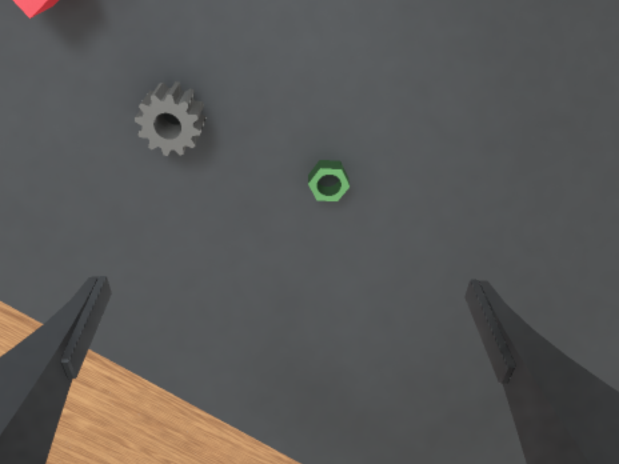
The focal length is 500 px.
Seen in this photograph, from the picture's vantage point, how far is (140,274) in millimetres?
313

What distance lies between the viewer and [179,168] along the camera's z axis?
27.2 centimetres

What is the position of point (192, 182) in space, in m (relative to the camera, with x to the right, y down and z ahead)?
(-0.065, -0.028, 0.277)

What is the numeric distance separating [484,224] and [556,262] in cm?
5.6

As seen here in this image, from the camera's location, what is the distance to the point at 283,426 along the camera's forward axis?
406 millimetres

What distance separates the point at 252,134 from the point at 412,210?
0.10m

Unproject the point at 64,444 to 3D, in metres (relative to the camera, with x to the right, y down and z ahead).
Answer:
(-0.935, 0.813, 1.829)

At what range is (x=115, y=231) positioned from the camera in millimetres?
294

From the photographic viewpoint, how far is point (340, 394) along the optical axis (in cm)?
38.2

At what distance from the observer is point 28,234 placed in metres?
0.29

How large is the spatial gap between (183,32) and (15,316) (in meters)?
1.51

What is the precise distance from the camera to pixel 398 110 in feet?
0.84

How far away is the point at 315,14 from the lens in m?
0.23

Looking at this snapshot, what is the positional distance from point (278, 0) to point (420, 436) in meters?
0.35
